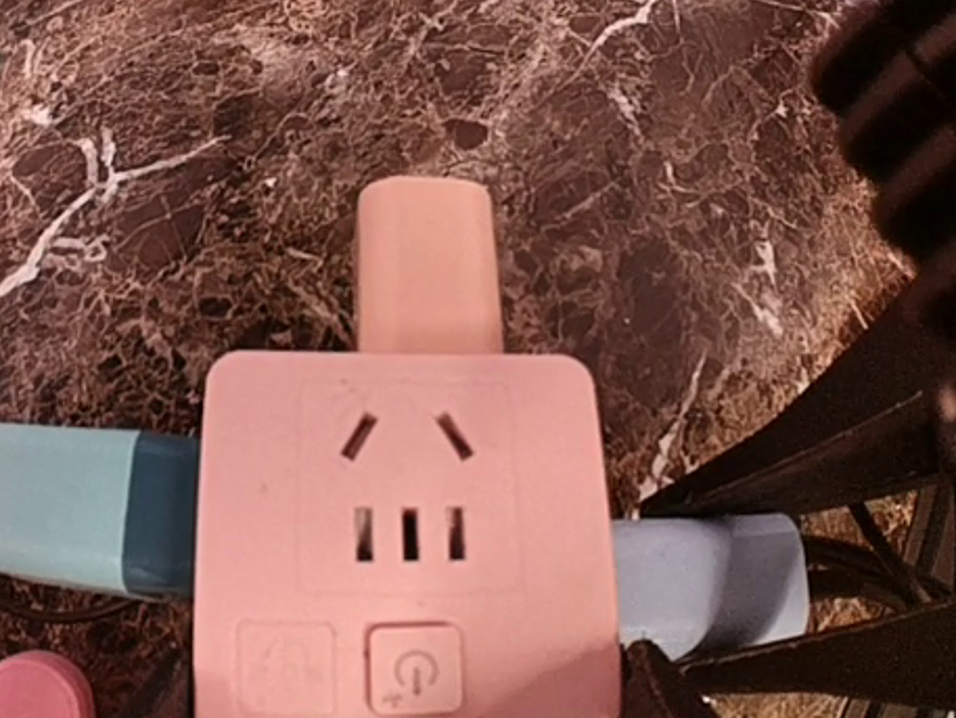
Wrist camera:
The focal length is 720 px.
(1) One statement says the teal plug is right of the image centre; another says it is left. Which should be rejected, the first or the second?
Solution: the first
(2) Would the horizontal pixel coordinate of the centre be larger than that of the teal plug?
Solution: yes
